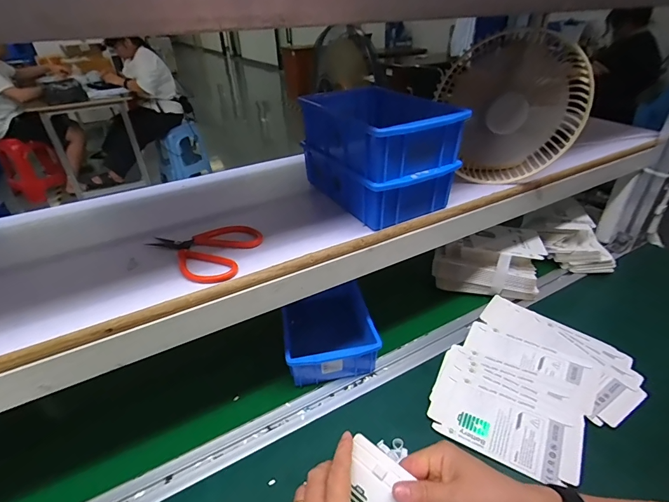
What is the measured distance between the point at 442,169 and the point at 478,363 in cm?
28.9

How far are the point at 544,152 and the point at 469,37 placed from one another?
1.311ft

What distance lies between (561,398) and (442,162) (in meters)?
0.34

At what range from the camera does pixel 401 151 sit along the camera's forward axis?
0.40m

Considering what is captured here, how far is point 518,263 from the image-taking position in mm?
667

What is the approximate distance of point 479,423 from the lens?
46.5cm

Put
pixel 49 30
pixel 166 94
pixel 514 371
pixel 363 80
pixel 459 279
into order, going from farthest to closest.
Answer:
pixel 166 94
pixel 363 80
pixel 459 279
pixel 514 371
pixel 49 30

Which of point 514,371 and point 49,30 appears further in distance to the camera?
point 514,371

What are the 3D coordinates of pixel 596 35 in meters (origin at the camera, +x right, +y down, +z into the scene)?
(1.540, -1.268, 2.168)

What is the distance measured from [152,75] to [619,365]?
2.77 metres

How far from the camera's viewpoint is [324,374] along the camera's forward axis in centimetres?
52.7

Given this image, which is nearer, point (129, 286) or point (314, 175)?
point (129, 286)

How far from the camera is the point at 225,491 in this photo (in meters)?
0.41

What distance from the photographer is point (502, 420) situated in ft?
1.52

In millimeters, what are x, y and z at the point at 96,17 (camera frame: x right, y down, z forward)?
(-148, -145, 228)

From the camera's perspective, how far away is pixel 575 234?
0.73 m

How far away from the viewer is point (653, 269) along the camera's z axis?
706 millimetres

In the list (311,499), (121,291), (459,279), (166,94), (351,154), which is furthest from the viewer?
(166,94)

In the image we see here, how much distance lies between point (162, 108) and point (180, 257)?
2.58m

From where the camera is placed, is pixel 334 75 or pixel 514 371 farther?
pixel 334 75

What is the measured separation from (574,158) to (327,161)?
21.80 inches

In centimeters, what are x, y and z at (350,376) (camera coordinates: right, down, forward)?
(2.3, 18.3, 53.9)

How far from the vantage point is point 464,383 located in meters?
0.51
